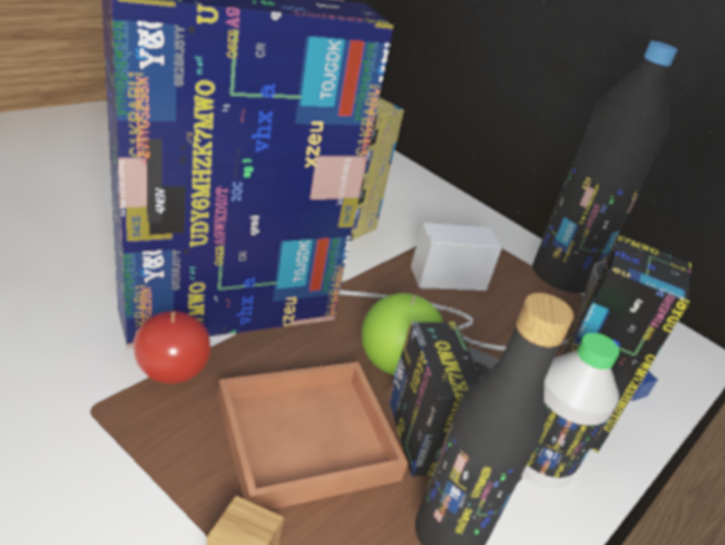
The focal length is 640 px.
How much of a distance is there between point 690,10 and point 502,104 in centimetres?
32.9

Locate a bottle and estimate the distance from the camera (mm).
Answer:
(492, 437), 408 mm

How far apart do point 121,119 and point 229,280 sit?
180mm

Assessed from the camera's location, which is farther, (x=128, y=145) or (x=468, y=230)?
(x=468, y=230)

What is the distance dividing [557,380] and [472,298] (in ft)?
0.89

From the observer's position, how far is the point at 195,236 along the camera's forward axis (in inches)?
22.49

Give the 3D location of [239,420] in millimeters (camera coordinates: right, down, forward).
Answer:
(-106, 128, 563)

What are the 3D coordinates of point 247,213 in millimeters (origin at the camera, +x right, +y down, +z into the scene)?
(-101, -51, 578)

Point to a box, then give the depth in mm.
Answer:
(235, 148), 537 mm

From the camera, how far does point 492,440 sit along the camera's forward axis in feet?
1.34

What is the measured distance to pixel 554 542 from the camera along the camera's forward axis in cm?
51.7

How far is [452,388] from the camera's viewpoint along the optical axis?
19.83 inches

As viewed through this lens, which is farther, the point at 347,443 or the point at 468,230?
the point at 468,230

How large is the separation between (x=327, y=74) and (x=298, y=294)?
0.740ft

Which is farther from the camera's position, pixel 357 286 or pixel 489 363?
pixel 357 286

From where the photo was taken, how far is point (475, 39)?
1103mm

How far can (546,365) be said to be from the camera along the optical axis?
0.39m

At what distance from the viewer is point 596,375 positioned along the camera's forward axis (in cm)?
50.6

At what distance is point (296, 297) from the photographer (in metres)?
0.66
